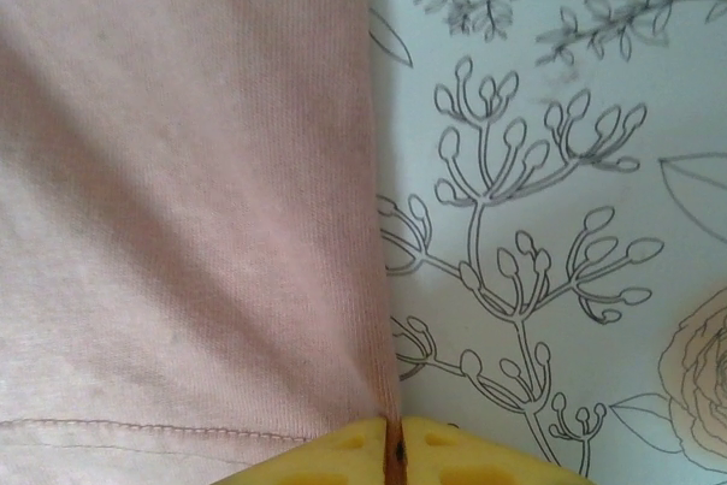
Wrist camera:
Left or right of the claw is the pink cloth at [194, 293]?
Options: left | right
left
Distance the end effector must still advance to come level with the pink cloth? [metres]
0.017 metres
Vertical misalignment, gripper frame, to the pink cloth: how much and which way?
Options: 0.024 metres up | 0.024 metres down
0.024 metres up
